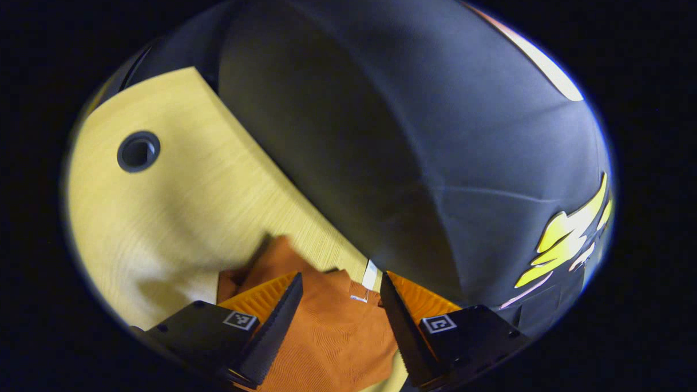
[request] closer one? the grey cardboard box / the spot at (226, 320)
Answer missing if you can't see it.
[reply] missing
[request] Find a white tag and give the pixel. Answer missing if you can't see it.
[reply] (370, 275)
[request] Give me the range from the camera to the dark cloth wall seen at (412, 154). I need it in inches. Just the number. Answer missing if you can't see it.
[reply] 5.7
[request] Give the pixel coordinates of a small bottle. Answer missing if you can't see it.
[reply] missing
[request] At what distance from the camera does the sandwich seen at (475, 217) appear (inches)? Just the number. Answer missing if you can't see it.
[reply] missing
